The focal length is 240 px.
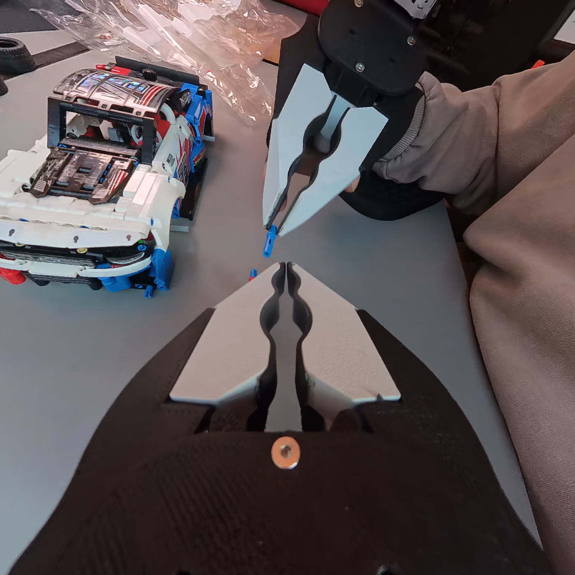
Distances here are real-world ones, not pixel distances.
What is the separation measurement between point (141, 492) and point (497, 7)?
4.698 m

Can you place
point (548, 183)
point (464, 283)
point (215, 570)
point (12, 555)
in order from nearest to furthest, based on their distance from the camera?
point (215, 570), point (12, 555), point (548, 183), point (464, 283)

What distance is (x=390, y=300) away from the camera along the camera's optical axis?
228mm

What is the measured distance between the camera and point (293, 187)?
282 millimetres

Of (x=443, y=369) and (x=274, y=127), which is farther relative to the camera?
(x=443, y=369)

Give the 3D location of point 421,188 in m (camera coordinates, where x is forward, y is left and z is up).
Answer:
(0.311, -0.173, 0.127)

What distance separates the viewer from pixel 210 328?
8.6 cm

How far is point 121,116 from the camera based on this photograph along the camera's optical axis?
0.186 meters

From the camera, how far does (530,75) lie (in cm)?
25.1

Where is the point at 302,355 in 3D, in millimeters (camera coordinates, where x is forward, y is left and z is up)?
(77, -5, -22)

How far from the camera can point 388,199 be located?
0.288 m

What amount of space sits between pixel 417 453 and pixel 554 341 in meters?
0.183

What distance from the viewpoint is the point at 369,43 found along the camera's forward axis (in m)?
0.152

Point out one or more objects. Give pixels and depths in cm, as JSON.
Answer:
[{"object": "grey table", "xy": [93, 358], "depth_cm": 15.2}, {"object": "pin", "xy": [269, 242], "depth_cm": 15.1}, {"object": "black tyre", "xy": [12, 53], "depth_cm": 28.9}]

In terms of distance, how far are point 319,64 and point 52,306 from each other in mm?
235

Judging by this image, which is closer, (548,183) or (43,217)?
(43,217)

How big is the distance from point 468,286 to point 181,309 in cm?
29.0

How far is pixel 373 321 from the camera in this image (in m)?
0.091
